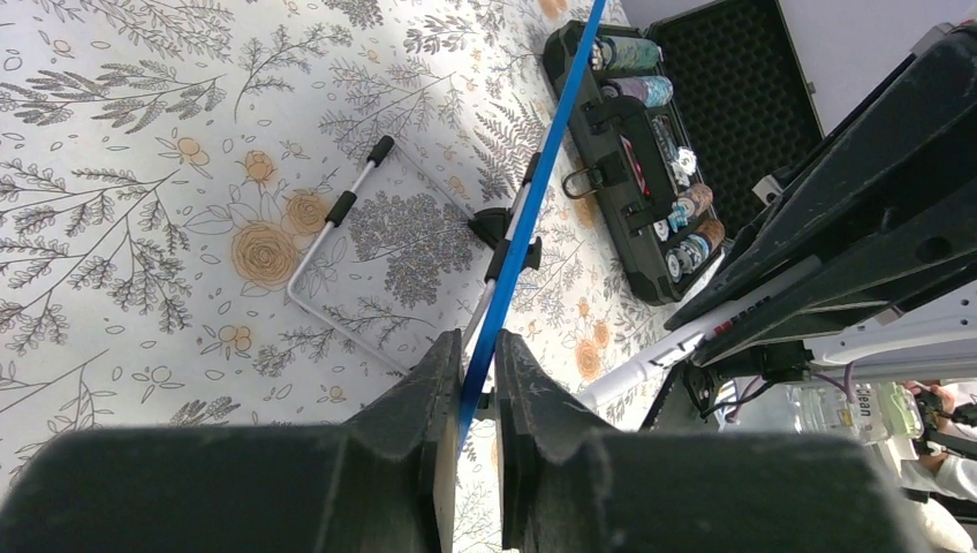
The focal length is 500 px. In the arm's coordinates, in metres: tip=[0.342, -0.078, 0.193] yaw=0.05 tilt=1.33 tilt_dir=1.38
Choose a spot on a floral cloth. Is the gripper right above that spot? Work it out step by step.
Floral cloth: pixel (198, 112)
Going straight down, the gripper lands at: (260, 399)
Error right in the picture ≈ -0.063 m
Error up in the picture ≈ 0.156 m
Picture right, in the arm's axes = (cos(yaw), sin(yaw)) = (cos(0.05), sin(0.05)) = (0.999, 0.050)
Picture up, in the arm's axes = (-sin(yaw), cos(yaw)) = (-0.050, 0.999)
Move = error right * picture right + error up * picture up = -0.063 * (0.999, 0.050) + 0.156 * (-0.050, 0.999) = (-0.071, 0.153) m
Target = tip + move = (0.342, -0.078) + (-0.071, 0.153) = (0.271, 0.075) m
Length of the move = sqrt((-0.071)^2 + 0.153^2) = 0.169 m
Lined up (within 0.02 m)? 0.169 >= 0.02, so no
